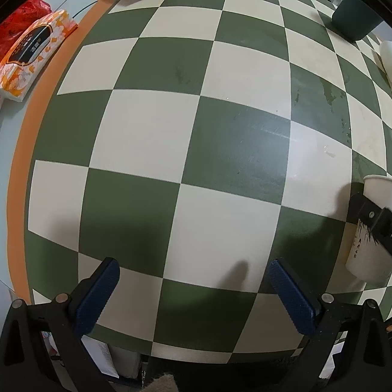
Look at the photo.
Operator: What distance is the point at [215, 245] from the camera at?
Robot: Approximately 0.13 meters.
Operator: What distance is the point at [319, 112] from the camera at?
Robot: Approximately 0.13 meters.
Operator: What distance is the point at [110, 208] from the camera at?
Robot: Approximately 0.13 meters.
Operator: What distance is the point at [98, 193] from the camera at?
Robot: Approximately 0.13 meters.
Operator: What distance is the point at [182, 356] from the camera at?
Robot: Approximately 0.13 meters.
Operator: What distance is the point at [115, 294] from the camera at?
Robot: Approximately 0.13 meters.
